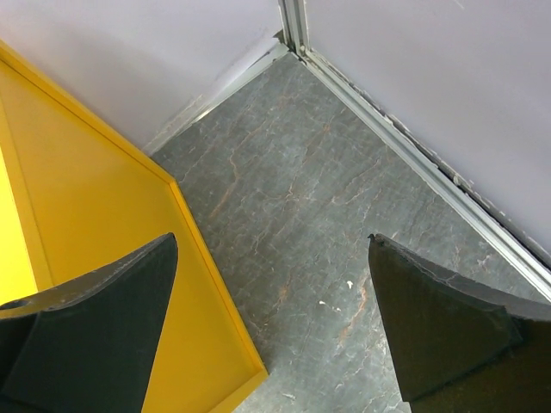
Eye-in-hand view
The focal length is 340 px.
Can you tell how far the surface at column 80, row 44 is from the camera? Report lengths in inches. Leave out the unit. 15.7
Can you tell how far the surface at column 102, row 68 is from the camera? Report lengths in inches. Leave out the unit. 17.3
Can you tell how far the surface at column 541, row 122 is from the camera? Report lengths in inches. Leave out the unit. 13.2
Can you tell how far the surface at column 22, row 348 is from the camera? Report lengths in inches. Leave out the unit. 2.4
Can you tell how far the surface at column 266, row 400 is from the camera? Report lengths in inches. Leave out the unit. 17.7
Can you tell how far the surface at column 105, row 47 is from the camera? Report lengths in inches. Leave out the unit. 16.6
